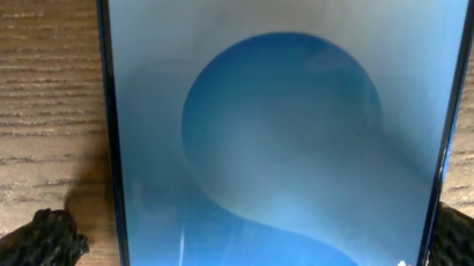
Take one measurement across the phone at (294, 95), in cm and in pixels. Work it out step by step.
Actual size ≈ 7.9 cm
Edge pixels: (106, 95), (458, 95)
Size in pixels = 458 - 106 = 352 px
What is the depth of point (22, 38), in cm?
8.4
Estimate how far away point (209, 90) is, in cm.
8.3
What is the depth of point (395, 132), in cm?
8.7
